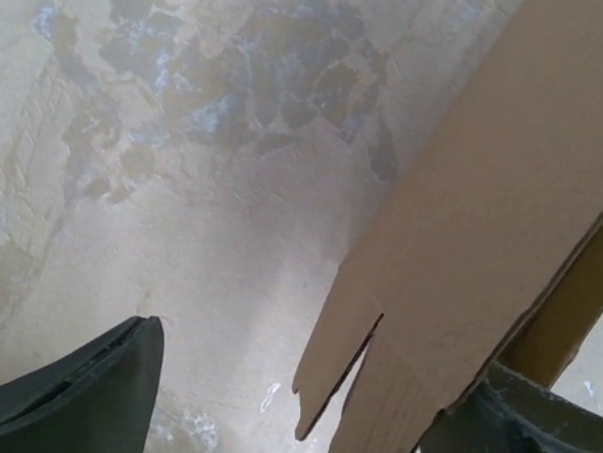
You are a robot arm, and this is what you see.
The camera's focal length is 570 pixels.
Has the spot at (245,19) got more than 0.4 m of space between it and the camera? Nope
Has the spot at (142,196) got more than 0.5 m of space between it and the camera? Nope
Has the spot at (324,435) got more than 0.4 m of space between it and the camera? Nope
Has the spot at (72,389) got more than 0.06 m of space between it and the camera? Yep
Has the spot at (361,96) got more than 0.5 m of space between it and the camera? Nope
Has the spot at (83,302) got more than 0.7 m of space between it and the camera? Nope
